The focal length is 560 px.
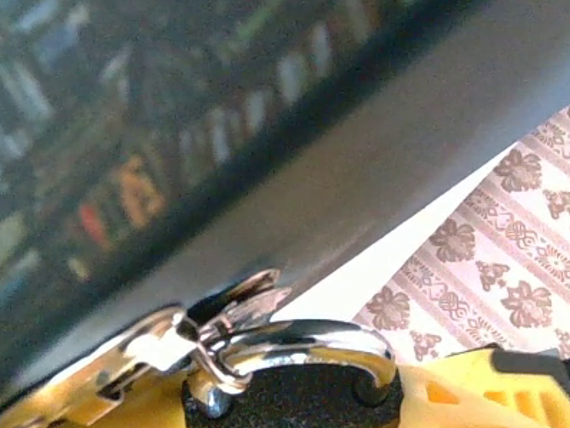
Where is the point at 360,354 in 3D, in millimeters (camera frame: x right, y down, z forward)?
(10, 19, 77)

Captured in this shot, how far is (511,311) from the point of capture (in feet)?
2.588

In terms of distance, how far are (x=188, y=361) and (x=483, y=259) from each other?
804 millimetres

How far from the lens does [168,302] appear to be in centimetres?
5.9

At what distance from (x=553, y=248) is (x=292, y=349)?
80.6 centimetres

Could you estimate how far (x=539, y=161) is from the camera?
81.8 cm

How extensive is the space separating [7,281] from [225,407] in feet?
0.138

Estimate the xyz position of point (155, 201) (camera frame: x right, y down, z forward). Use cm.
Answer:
(-1.1, -0.1, 4.7)

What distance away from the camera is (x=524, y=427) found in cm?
7.2

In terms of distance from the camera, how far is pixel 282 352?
75mm

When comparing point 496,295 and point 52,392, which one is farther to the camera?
point 496,295

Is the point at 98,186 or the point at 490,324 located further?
the point at 490,324

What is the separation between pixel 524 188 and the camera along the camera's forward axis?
0.818 m

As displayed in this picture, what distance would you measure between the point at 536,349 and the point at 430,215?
0.805ft

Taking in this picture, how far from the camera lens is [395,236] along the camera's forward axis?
0.676 meters

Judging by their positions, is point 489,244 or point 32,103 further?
point 489,244

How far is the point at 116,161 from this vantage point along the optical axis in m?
0.047

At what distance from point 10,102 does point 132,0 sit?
14 mm

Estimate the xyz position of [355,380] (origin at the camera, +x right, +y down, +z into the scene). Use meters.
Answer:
(0.010, 0.024, 0.082)

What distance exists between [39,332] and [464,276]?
0.826 m

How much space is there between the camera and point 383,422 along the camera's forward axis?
0.244ft
